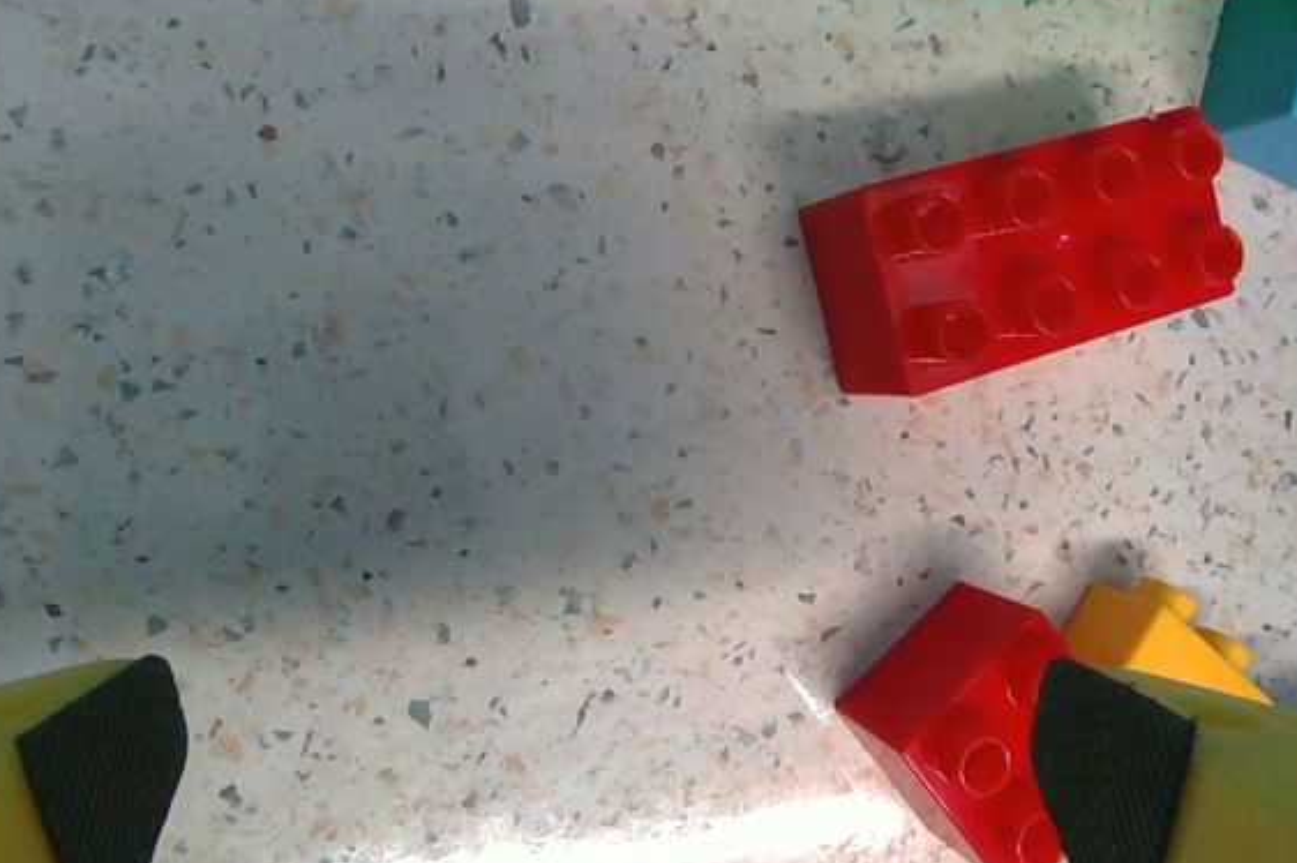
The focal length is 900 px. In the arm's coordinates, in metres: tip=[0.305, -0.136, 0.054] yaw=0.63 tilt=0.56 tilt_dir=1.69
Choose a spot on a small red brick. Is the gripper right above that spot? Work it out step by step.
Small red brick: at (963, 725)
Spot straight below the gripper: (525, 612)
Error right in the picture: about 0.063 m
Error up in the picture: about -0.016 m
Picture right, in the arm's axes = (cos(yaw), sin(yaw)) = (cos(0.63), sin(0.63)) = (0.808, 0.589)
Picture up, in the arm's axes = (-sin(yaw), cos(yaw)) = (-0.589, 0.808)
Move = error right * picture right + error up * picture up = 0.063 * (0.808, 0.589) + (-0.016) * (-0.589, 0.808) = (0.060, 0.024) m
New position = tip + move = (0.305, -0.136) + (0.060, 0.024) = (0.365, -0.112) m
Distance to move = sqrt(0.060^2 + 0.024^2) = 0.065 m
Lined up (within 0.02 m)? 0.065 >= 0.02, so no
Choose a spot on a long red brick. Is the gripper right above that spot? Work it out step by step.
Long red brick: at (1023, 254)
Spot straight below the gripper: (525, 612)
Error right in the picture: about 0.072 m
Error up in the picture: about 0.054 m
Picture right, in the arm's axes = (cos(yaw), sin(yaw)) = (cos(0.63), sin(0.63)) = (0.808, 0.589)
Picture up, in the arm's axes = (-sin(yaw), cos(yaw)) = (-0.589, 0.808)
Move = error right * picture right + error up * picture up = 0.072 * (0.808, 0.589) + 0.054 * (-0.589, 0.808) = (0.026, 0.086) m
New position = tip + move = (0.305, -0.136) + (0.026, 0.086) = (0.331, -0.050) m
Distance to move = sqrt(0.026^2 + 0.086^2) = 0.090 m
Lined up (within 0.02 m)? 0.090 >= 0.02, so no
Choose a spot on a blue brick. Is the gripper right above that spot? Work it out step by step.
Blue brick: at (1277, 86)
Spot straight below the gripper: (525, 612)
Error right in the picture: about 0.127 m
Error up in the picture: about 0.086 m
Picture right, in the arm's axes = (cos(yaw), sin(yaw)) = (cos(0.63), sin(0.63)) = (0.808, 0.589)
Picture up, in the arm's axes = (-sin(yaw), cos(yaw)) = (-0.589, 0.808)
Move = error right * picture right + error up * picture up = 0.127 * (0.808, 0.589) + 0.086 * (-0.589, 0.808) = (0.052, 0.144) m
New position = tip + move = (0.305, -0.136) + (0.052, 0.144) = (0.357, 0.008) m
Distance to move = sqrt(0.052^2 + 0.144^2) = 0.153 m
Lined up (within 0.02 m)? 0.153 >= 0.02, so no
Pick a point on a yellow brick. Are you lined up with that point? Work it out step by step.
Yellow brick: at (1150, 638)
Spot straight below the gripper: (525, 612)
Error right in the picture: about 0.101 m
Error up in the picture: about -0.007 m
Picture right, in the arm's axes = (cos(yaw), sin(yaw)) = (cos(0.63), sin(0.63)) = (0.808, 0.589)
Picture up, in the arm's axes = (-sin(yaw), cos(yaw)) = (-0.589, 0.808)
Move = error right * picture right + error up * picture up = 0.101 * (0.808, 0.589) + (-0.007) * (-0.589, 0.808) = (0.086, 0.054) m
New position = tip + move = (0.305, -0.136) + (0.086, 0.054) = (0.391, -0.082) m
Distance to move = sqrt(0.086^2 + 0.054^2) = 0.102 m
Lined up (within 0.02 m)? 0.102 >= 0.02, so no
